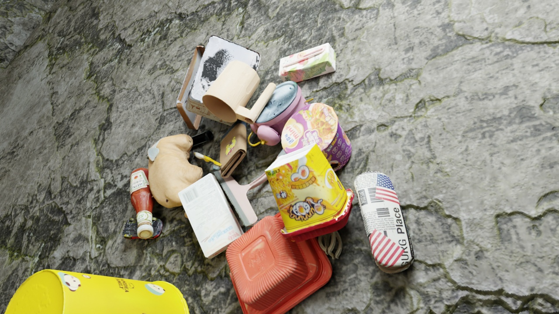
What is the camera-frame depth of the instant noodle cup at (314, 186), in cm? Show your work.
Edges: (299, 149), (323, 235)
True size across the line of sight ≈ 14.3 cm
Size in pixels = √((323 - 299)² + (235 - 149)²) = 89 px
Focal length ≈ 400 px
Depth = focal length × true size / size in pixels = 400 × 14.3 / 89 = 64.3 cm
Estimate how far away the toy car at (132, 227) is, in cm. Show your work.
Edges: (123, 228), (162, 228)
True size across the line of sight ≈ 9.4 cm
Size in pixels = 162 - 123 = 39 px
Depth = focal length × true size / size in pixels = 400 × 9.4 / 39 = 96.4 cm
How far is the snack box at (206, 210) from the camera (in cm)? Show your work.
Edges: (192, 183), (225, 249)
True size across the line of sight ≈ 15.2 cm
Size in pixels = √((225 - 192)² + (249 - 183)²) = 74 px
Depth = focal length × true size / size in pixels = 400 × 15.2 / 74 = 82.2 cm
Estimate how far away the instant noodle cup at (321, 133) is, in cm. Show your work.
Edges: (283, 126), (351, 151)
True size across the line of sight ≈ 13.3 cm
Size in pixels = √((351 - 283)² + (151 - 126)²) = 72 px
Depth = focal length × true size / size in pixels = 400 × 13.3 / 72 = 73.9 cm
